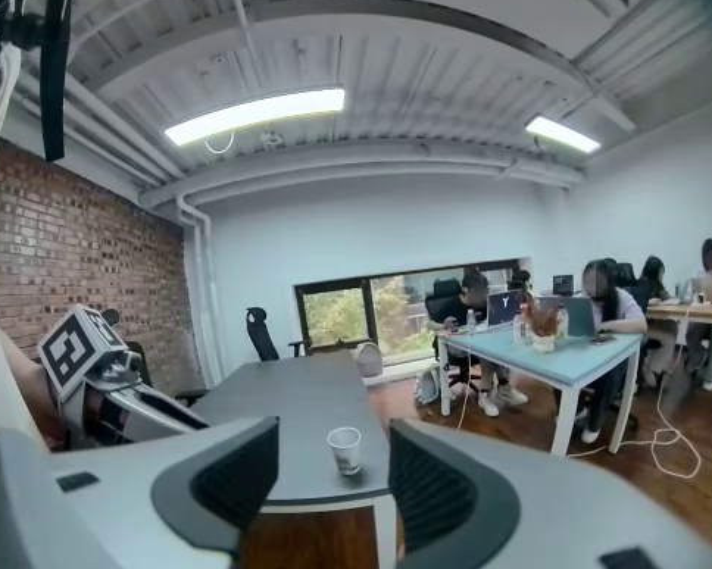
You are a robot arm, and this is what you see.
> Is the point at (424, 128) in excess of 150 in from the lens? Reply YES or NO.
NO
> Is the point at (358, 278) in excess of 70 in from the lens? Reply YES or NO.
YES
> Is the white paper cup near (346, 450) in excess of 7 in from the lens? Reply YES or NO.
YES
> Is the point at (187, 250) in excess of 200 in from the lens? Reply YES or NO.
NO
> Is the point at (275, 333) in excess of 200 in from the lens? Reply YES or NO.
NO
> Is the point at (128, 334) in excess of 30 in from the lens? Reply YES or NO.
YES
